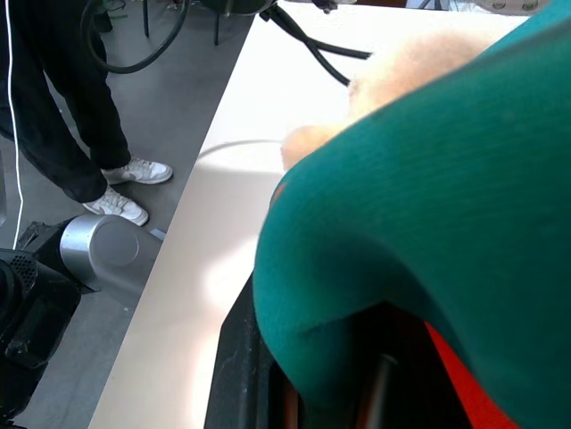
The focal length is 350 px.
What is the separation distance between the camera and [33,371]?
0.244 metres

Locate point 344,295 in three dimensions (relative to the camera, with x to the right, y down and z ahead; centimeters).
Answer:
(1.0, 1.3, 5.5)

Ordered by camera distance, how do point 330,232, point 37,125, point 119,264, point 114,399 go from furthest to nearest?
1. point 37,125
2. point 119,264
3. point 114,399
4. point 330,232

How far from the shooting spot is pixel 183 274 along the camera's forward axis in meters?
0.287

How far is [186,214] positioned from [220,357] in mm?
258

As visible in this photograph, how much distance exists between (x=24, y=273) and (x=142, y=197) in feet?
3.811

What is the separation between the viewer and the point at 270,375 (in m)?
0.055

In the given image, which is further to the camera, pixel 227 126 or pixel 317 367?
pixel 227 126

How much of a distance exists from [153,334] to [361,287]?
9.49 inches

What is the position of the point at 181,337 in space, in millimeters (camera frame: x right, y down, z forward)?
(-70, 87, 249)

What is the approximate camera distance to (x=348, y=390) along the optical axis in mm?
61

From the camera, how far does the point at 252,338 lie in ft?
0.194

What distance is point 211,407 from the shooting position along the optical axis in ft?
0.198

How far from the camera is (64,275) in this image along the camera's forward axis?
292mm

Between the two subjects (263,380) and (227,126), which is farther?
(227,126)

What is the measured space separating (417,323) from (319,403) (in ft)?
0.071

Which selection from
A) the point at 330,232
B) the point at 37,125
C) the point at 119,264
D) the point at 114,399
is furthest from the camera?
the point at 37,125

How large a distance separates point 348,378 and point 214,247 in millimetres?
239

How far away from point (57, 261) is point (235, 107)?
23.0cm

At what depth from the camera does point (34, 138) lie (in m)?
0.915

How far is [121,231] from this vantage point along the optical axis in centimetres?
32.1

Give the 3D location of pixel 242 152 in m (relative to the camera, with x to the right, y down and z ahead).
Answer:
(-0.037, -0.059, 0.336)

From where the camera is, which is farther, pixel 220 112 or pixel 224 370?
pixel 220 112
